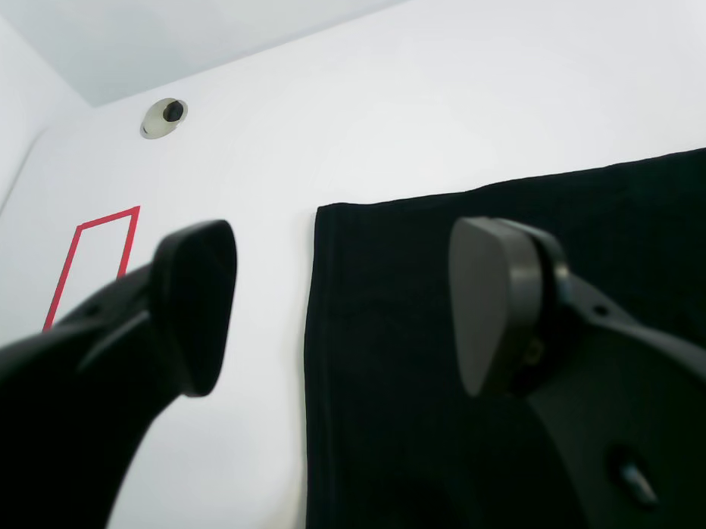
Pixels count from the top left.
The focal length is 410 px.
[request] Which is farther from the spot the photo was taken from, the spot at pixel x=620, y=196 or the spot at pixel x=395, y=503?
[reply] I'd go with the spot at pixel x=620, y=196.
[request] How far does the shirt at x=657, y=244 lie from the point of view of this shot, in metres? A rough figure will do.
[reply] Close to 0.26 meters.
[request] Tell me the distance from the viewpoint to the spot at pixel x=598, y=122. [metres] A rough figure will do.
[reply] Estimated at 0.31 meters.
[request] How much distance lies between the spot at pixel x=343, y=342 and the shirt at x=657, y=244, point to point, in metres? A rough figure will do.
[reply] roughly 0.21 meters
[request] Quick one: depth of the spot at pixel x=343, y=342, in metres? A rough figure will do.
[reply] Depth: 0.30 meters.
